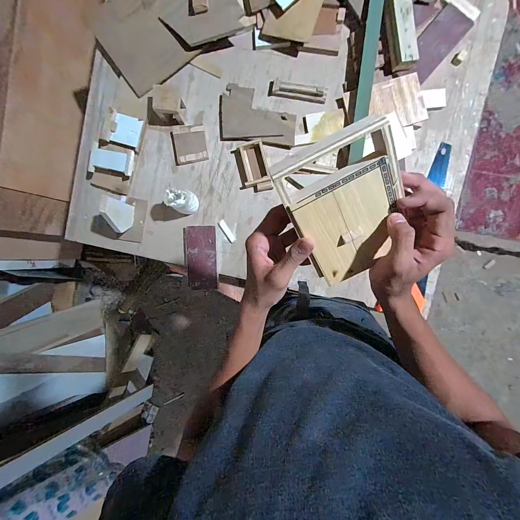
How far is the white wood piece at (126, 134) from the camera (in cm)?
73.8
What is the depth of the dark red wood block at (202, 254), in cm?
75.7
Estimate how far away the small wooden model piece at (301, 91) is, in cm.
71.5
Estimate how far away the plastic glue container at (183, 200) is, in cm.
70.5
